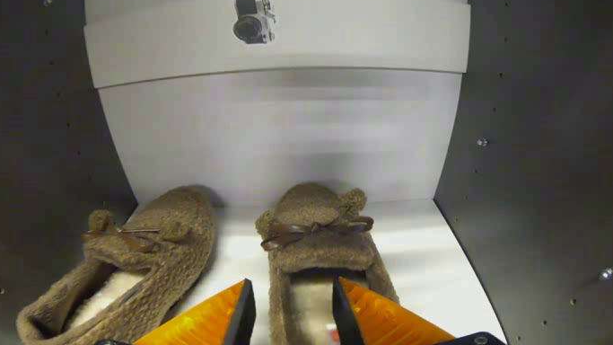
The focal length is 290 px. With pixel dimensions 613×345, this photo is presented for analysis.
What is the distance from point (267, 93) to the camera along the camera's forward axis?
0.766ft

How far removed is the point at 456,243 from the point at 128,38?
0.365m

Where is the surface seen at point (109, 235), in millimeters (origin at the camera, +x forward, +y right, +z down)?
(166, -135, 52)

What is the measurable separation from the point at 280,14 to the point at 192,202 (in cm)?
19.2

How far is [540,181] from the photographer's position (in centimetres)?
14.4

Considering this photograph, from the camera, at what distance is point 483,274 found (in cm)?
20.1

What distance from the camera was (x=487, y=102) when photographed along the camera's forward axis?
0.198 metres

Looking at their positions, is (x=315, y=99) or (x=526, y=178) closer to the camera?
(x=526, y=178)

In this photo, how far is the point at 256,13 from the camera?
19.4 cm

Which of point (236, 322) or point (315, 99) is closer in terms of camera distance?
point (236, 322)

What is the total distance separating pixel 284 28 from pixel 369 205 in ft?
0.707

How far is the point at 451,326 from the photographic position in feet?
0.554

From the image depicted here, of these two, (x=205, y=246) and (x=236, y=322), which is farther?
(x=205, y=246)

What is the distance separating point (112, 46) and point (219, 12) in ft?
0.345

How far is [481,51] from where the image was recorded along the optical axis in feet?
0.627

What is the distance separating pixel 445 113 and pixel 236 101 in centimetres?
19.0

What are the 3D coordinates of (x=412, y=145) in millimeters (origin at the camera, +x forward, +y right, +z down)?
(267, 101, -29)

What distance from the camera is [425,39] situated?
207 millimetres

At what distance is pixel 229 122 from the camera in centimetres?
24.8

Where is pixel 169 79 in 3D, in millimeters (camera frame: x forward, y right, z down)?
(221, -117, -91)

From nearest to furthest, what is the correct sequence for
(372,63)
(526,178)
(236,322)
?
(236,322) → (526,178) → (372,63)

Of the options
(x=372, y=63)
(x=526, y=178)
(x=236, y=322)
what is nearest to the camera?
(x=236, y=322)

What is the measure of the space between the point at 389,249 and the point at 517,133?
15.9 centimetres
